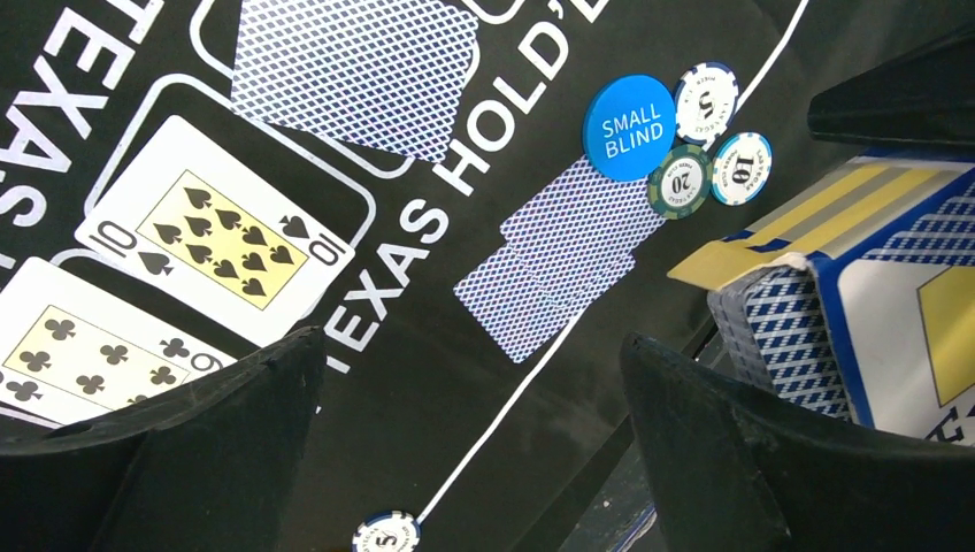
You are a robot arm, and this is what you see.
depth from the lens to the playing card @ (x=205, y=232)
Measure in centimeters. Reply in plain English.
The playing card @ (x=205, y=232) appears at a camera distance of 20.2 centimeters.
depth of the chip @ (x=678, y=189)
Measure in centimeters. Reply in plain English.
The chip @ (x=678, y=189) appears at a camera distance of 26.4 centimeters.
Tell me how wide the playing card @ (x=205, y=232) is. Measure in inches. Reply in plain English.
From the image, the width of the playing card @ (x=205, y=232) is estimated at 2.4 inches.
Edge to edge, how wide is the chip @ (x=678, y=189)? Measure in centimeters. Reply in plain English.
To fit around the chip @ (x=678, y=189), the fingers should spread 4.0 centimeters.
